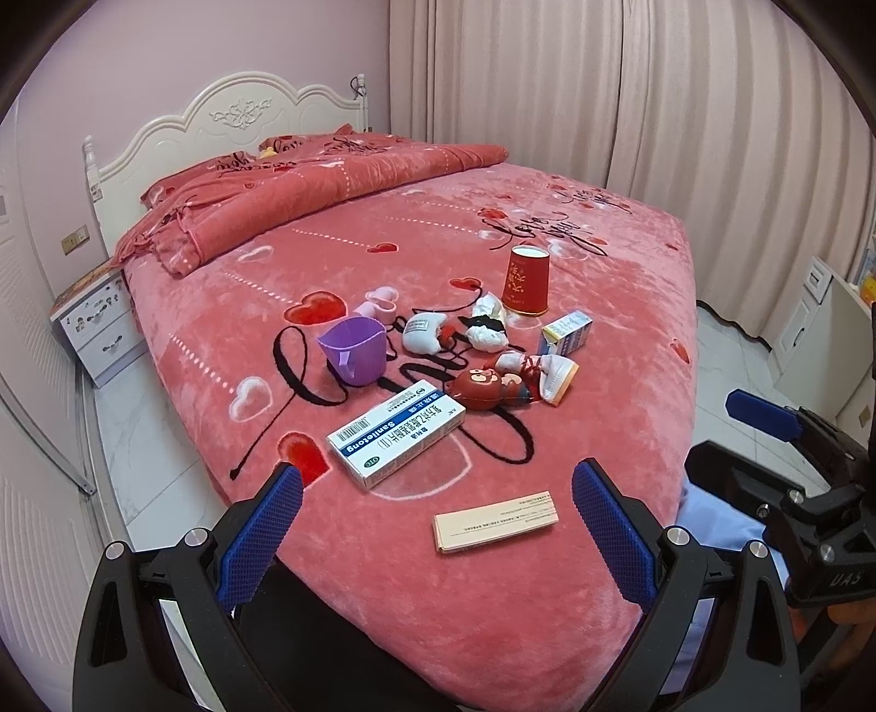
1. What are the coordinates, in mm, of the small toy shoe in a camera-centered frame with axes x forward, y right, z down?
(322, 122, -1)
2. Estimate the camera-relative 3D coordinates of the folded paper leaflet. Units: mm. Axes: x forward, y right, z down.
(220, 43, 102)
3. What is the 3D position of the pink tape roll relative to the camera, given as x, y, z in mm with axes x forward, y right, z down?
(430, -70, -95)
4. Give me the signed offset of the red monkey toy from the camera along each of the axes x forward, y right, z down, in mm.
(311, 54, 9)
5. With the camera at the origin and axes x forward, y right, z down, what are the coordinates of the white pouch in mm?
(379, -13, -51)
